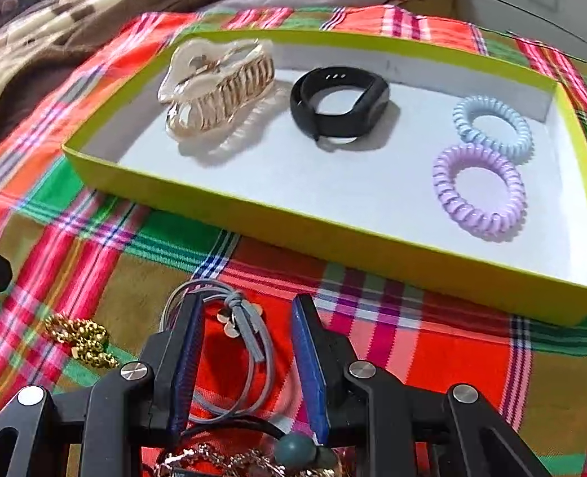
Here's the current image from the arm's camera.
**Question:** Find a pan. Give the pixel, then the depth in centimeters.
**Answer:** pan not visible

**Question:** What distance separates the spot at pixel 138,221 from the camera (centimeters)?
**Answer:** 17

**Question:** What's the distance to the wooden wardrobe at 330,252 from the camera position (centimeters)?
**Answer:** no wooden wardrobe visible

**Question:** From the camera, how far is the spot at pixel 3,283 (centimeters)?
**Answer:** 12

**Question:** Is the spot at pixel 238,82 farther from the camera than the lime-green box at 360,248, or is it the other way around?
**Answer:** spot at pixel 238,82

